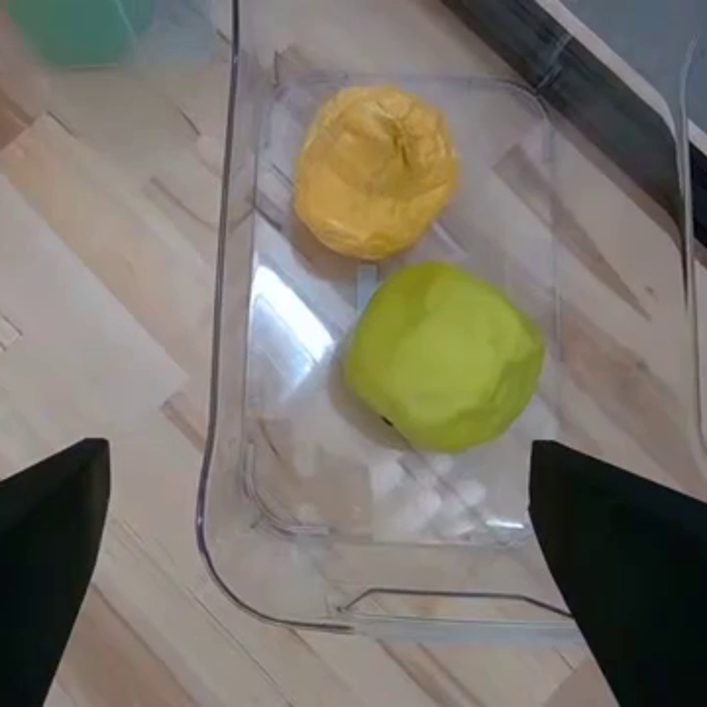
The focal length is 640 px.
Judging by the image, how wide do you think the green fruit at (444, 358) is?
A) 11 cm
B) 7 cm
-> B
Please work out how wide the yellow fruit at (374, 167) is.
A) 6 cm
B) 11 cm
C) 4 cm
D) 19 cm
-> A
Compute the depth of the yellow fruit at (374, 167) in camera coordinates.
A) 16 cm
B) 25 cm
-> B
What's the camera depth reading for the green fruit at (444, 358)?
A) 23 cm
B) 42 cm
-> A
